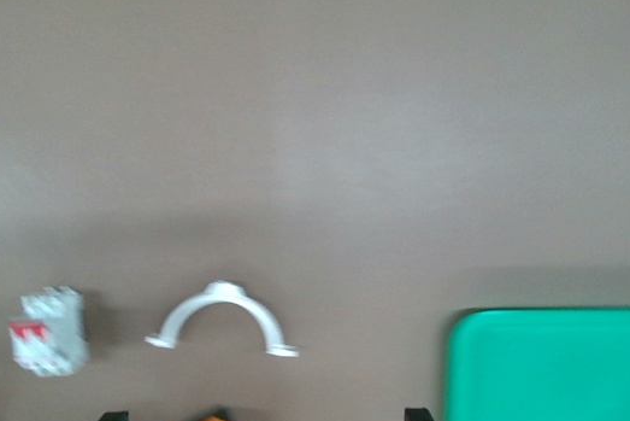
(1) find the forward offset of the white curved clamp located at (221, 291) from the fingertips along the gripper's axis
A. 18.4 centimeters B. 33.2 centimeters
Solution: B
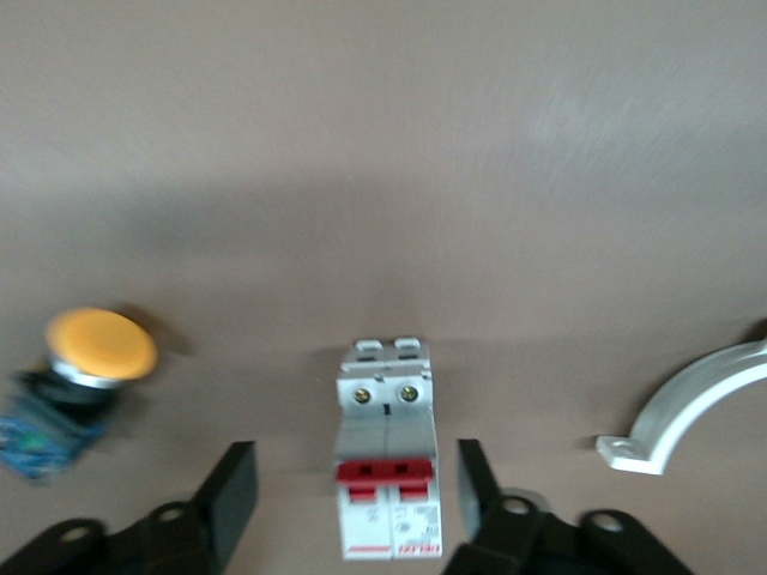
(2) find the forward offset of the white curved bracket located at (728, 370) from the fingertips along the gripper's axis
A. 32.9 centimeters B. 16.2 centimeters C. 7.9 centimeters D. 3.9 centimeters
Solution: D
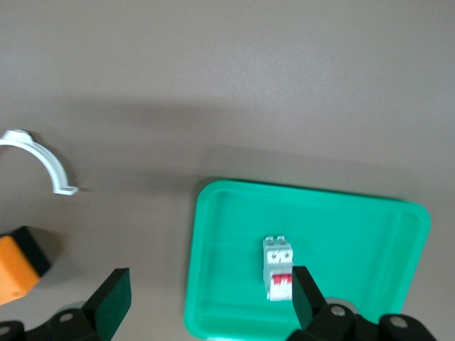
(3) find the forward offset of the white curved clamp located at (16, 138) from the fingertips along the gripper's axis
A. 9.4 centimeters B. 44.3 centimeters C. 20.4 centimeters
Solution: C
